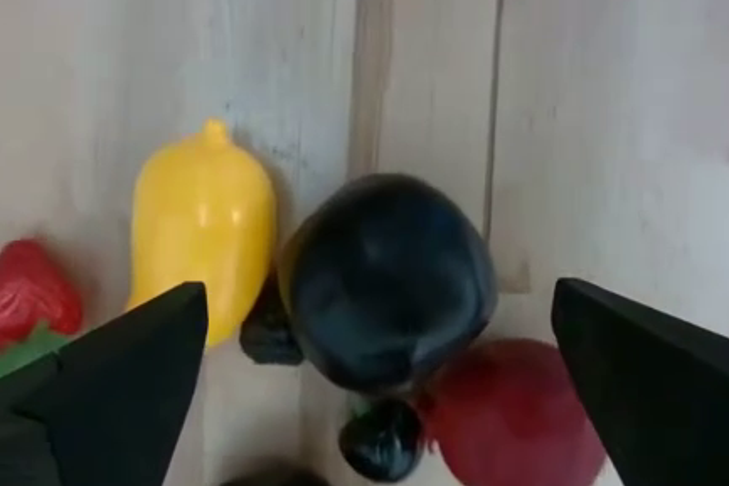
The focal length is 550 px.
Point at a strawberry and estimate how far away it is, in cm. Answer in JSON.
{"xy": [17, 291], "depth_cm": 15.9}
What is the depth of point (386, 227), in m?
0.125
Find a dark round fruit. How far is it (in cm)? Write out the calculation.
Pixel: (384, 303)
Edge pixels: (316, 211), (440, 366)
Apparent span = √((440 − 316)² + (366 − 211)²) = 198 px
Real span ≈ 4.8 cm
Distance from the camera = focal length × real span / apparent span = 550 × 4.8 / 198 = 13.3 cm
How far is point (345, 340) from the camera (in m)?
0.129
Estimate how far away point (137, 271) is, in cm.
15.5
